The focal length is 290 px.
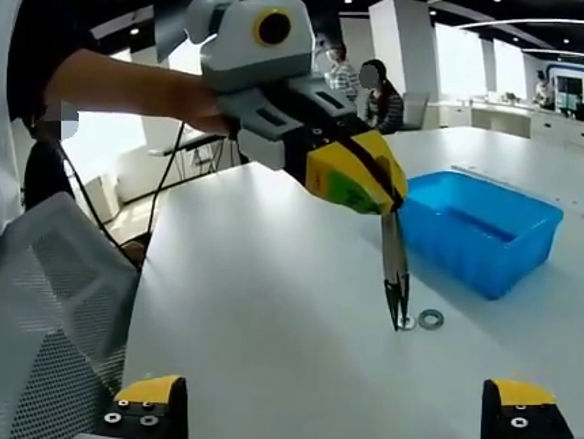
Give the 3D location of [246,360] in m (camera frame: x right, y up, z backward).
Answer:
(-0.035, -0.097, -0.183)

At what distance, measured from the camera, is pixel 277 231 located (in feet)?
1.204

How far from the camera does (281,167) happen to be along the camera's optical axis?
163 mm

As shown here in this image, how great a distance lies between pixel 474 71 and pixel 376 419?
6.059 meters

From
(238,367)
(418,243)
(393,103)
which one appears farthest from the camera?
(393,103)

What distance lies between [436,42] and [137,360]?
559.3cm

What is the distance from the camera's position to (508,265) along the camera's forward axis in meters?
0.163

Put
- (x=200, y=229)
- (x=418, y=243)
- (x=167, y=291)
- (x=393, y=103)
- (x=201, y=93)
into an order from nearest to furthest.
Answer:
1. (x=201, y=93)
2. (x=418, y=243)
3. (x=167, y=291)
4. (x=200, y=229)
5. (x=393, y=103)

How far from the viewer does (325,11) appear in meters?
1.622

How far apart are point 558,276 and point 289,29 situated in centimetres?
30.3

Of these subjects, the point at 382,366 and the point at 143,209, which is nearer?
the point at 382,366

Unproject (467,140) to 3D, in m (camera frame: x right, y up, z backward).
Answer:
(0.530, 0.263, -0.747)

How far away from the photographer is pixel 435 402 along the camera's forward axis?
12.0 centimetres

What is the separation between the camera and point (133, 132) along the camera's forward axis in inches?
151.84

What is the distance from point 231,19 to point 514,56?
6.847m

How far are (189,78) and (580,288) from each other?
1.276ft

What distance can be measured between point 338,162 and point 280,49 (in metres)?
0.098

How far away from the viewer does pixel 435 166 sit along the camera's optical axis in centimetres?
52.2

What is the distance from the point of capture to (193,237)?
0.408 metres

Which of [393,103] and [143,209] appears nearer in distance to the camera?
[393,103]

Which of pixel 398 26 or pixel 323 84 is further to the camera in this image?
pixel 398 26

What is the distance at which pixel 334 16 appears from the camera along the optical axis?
1.597m

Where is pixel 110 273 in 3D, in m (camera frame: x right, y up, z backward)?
(-0.225, -0.057, -0.297)
